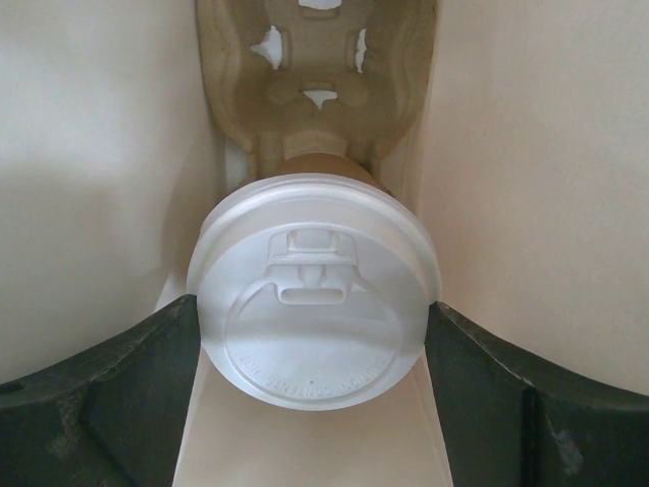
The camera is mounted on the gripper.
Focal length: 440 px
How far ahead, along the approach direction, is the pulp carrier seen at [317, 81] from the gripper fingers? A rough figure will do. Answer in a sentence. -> Looking down the gripper's axis, the fingertips are behind the pulp carrier seen at [317, 81] by 11 cm.
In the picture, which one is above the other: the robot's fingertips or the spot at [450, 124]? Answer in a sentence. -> In the picture, the spot at [450, 124] is above the robot's fingertips.
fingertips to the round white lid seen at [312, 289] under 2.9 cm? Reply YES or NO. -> YES
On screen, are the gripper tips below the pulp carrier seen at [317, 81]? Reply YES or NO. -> YES.
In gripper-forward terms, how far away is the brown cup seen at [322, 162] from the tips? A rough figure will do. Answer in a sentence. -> The forward distance from the fingertips along the gripper's pointing direction to the brown cup seen at [322, 162] is 8 cm.
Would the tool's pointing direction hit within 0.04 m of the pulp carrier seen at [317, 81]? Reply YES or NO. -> YES
